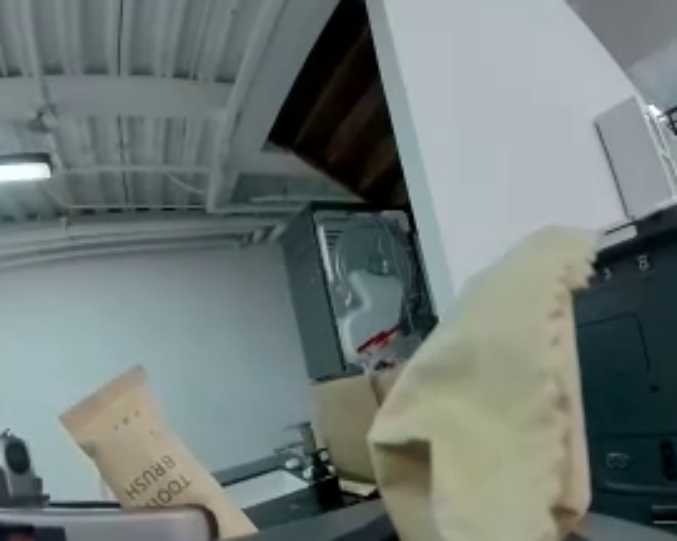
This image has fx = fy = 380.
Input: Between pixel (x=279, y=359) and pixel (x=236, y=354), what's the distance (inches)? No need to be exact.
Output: About 14 in
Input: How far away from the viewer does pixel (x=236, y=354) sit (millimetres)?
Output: About 3270 mm
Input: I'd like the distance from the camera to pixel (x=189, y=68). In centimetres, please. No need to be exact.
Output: About 204 cm
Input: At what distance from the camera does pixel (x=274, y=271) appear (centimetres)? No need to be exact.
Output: About 365 cm
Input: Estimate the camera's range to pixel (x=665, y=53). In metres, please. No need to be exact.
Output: About 3.57 m
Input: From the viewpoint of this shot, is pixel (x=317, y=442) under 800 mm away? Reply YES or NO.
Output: NO
